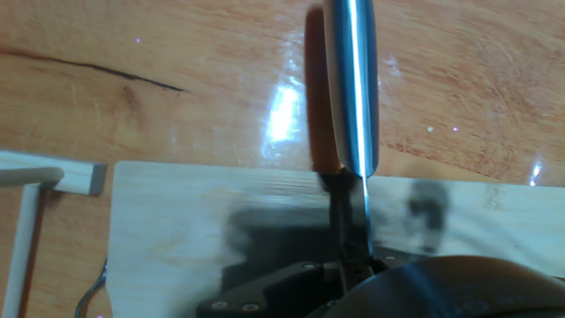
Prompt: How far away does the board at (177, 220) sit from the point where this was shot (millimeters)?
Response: ~250 millimeters.

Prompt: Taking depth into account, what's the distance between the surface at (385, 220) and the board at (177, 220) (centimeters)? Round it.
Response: ~13 centimeters.

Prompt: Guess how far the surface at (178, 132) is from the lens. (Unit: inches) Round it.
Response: ~11 inches.

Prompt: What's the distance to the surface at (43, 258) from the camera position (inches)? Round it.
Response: ~10 inches.

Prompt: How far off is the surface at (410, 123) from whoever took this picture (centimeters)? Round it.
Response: ~27 centimeters.

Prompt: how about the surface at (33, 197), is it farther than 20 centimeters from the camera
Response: Yes.

